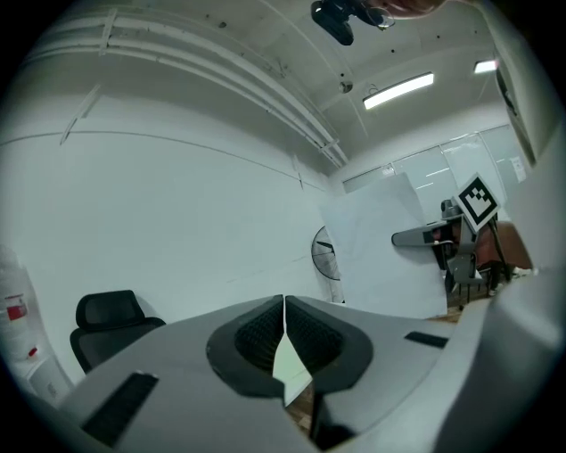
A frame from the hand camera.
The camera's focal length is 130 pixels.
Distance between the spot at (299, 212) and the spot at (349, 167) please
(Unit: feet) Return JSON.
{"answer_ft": 6.6}
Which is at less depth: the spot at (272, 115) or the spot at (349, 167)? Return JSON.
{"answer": "spot at (272, 115)"}
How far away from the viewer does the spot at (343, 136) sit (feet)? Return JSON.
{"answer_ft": 8.9}
